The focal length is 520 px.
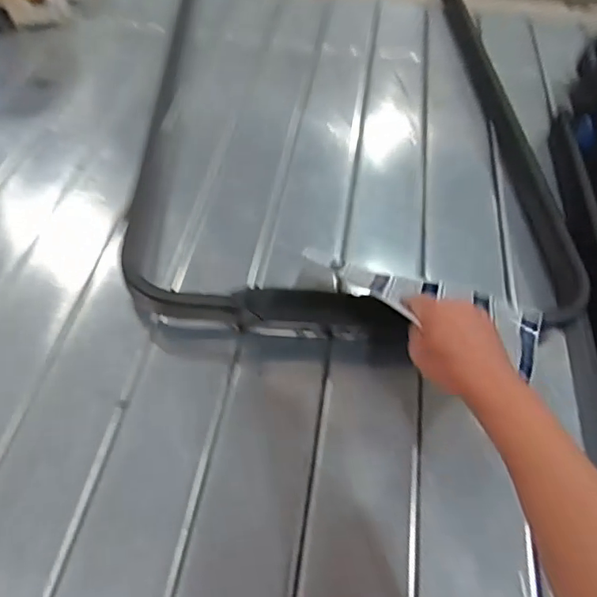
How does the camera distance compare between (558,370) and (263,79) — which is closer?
(558,370)

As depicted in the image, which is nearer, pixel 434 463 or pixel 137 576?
pixel 137 576

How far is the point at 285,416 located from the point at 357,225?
293 mm

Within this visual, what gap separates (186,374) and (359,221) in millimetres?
324

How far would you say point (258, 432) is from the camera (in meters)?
0.531

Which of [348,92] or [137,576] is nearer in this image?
[137,576]

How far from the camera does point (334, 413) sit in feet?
1.858

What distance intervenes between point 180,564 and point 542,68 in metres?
1.024

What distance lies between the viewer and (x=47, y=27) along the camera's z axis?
0.968m

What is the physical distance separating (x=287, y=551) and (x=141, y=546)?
12.8 cm

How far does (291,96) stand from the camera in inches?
35.67

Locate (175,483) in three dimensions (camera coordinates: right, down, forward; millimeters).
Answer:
(-118, 173, 501)

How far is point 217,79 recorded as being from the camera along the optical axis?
3.058 ft

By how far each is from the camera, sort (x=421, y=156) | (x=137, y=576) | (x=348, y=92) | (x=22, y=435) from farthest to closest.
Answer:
(x=348, y=92) → (x=421, y=156) → (x=22, y=435) → (x=137, y=576)

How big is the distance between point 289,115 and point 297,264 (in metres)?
0.319

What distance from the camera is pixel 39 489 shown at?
483mm

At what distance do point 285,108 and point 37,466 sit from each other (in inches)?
26.00

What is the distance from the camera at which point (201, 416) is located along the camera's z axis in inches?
21.18

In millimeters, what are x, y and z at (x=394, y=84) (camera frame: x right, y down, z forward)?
(167, -386, 928)

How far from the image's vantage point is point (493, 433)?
15.63 inches

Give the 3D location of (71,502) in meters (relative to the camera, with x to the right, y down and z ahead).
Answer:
(-0.212, 0.188, 0.480)

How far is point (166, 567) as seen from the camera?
466 millimetres

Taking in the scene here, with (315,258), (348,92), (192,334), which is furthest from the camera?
(348,92)
